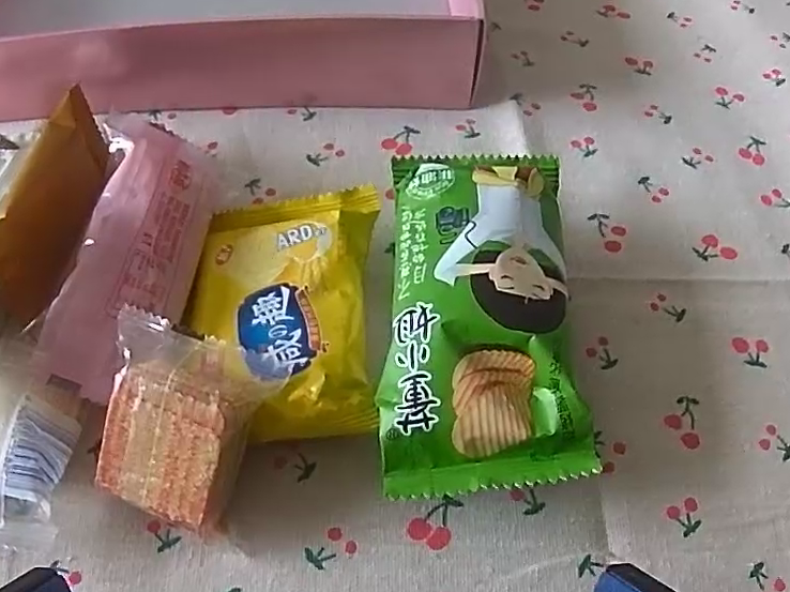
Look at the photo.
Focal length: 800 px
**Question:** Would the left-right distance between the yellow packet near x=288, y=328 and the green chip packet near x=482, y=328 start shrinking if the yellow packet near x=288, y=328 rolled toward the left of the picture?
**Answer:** no

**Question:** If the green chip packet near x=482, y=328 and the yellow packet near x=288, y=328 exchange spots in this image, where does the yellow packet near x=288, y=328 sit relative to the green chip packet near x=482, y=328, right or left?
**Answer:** right

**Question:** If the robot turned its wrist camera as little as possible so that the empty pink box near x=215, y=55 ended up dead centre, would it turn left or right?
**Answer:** left

